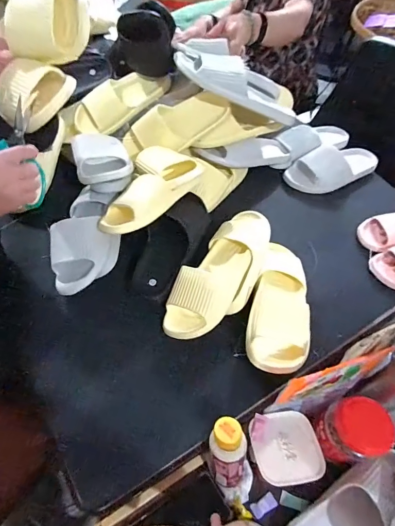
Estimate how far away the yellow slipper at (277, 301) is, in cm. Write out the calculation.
Opposite edges: (278, 244), (278, 374)
Physical size parallel to the image plane ≈ 24.7 cm
Size in pixels = 374 - 244 = 130 px
Focal length ≈ 350 px
Depth = focal length * physical size / size in pixels = 350 * 24.7 / 130 = 66.5 cm
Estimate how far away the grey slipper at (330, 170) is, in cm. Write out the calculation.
Opposite edges: (289, 186), (365, 149)
Physical size parallel to the image plane ≈ 22.0 cm
Size in pixels = sqrt((365 - 289)^2 + (186 - 149)^2) = 85 px
Depth = focal length * physical size / size in pixels = 350 * 22.0 / 85 = 90.6 cm
